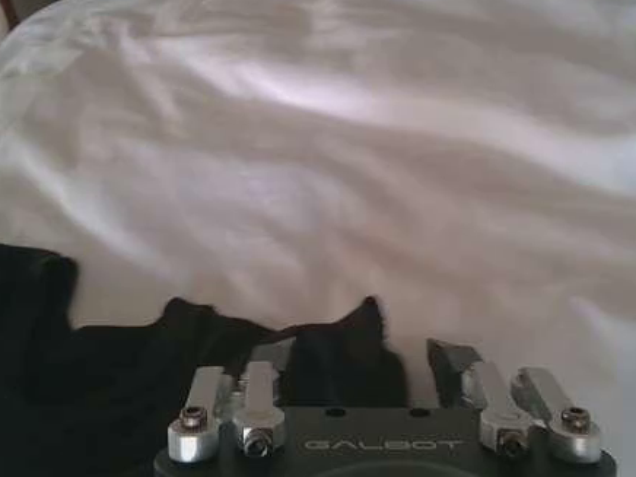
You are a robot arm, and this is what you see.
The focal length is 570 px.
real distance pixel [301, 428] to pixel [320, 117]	368 millimeters
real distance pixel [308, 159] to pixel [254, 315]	144 millimeters
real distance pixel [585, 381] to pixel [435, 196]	154 millimeters
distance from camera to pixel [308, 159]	421 millimeters
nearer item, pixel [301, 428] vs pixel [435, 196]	Pixel [301, 428]
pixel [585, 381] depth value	217 millimeters
